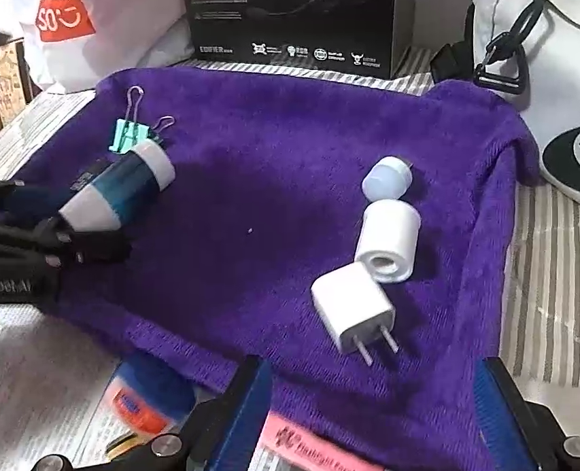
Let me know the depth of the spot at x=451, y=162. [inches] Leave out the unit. 9.6
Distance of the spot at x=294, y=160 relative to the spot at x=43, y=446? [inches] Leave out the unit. 9.2
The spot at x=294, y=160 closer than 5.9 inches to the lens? No
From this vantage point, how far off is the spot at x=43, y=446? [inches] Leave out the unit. 6.9
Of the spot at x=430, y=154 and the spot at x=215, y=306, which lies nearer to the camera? spot at x=215, y=306
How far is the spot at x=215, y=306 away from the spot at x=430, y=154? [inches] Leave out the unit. 6.3
